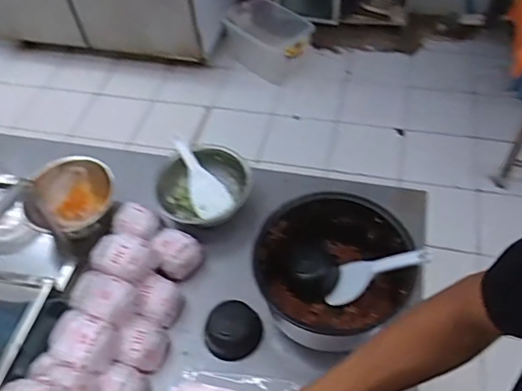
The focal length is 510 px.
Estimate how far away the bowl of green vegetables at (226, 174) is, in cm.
95.2
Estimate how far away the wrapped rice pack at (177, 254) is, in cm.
87.6
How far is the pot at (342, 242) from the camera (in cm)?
78.9
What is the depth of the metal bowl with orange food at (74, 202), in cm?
93.3
